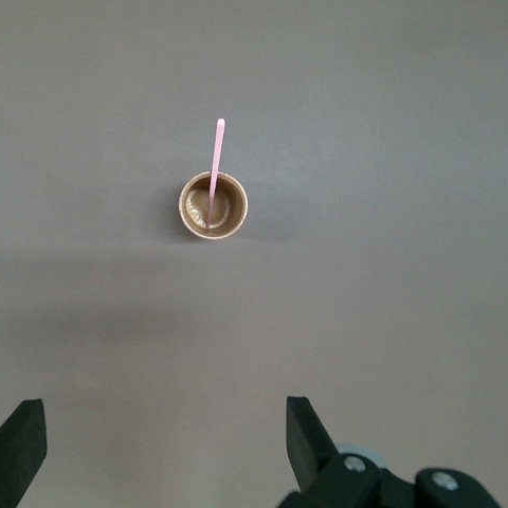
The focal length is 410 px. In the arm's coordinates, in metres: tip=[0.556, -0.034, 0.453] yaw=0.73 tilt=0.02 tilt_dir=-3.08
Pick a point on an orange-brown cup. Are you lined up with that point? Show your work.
Orange-brown cup: pixel (229, 205)
Spot straight below the gripper: (188, 264)
Gap right in the picture: about 0.058 m
Gap up in the picture: about 0.087 m
Picture right, in the arm's axes = (cos(yaw), sin(yaw)) = (cos(0.73), sin(0.73)) = (0.745, 0.667)
Picture up, in the arm's axes = (-sin(yaw), cos(yaw)) = (-0.667, 0.745)
Move = gap right * picture right + gap up * picture up = 0.058 * (0.745, 0.667) + 0.087 * (-0.667, 0.745) = (-0.015, 0.104) m
Target = tip + move = (0.556, -0.034) + (-0.015, 0.104) = (0.541, 0.070) m
Length of the move = sqrt((-0.015)^2 + 0.104^2) = 0.105 m
Lined up (within 0.02 m)? 0.105 >= 0.02, so no
